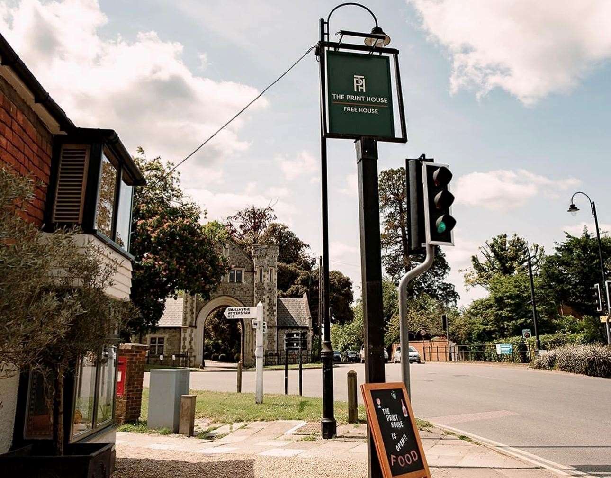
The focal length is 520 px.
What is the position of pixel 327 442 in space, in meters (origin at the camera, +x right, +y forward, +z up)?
(0.34, 8.06, -3.17)

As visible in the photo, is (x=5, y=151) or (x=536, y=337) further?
(x=536, y=337)

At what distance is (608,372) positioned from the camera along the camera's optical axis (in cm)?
2045

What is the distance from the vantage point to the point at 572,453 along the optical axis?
7.36 meters

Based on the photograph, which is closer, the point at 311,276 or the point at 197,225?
the point at 197,225

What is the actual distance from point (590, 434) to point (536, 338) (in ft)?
70.2

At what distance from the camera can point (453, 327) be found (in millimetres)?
43281

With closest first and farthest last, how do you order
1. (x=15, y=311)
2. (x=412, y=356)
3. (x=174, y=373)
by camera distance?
(x=15, y=311)
(x=174, y=373)
(x=412, y=356)

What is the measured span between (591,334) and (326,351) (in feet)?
82.5

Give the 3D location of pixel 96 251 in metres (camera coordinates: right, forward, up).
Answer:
(-2.31, 5.73, -0.14)

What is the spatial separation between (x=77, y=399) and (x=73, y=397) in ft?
1.00

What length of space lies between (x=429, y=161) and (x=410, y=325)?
151ft

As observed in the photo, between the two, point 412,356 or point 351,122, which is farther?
point 412,356

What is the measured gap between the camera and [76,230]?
5461 mm

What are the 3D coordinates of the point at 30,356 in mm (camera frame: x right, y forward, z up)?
(-2279, 4281, -968)

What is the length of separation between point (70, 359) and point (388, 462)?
3.22 meters

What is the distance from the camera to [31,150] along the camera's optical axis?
6.05 meters

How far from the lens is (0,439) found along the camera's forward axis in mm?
5496

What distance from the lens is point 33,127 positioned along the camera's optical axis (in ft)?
20.1

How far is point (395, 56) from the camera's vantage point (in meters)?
5.96

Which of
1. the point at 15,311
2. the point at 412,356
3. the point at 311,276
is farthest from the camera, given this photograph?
the point at 311,276

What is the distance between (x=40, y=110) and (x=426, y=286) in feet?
161

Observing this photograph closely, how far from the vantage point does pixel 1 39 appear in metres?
4.90
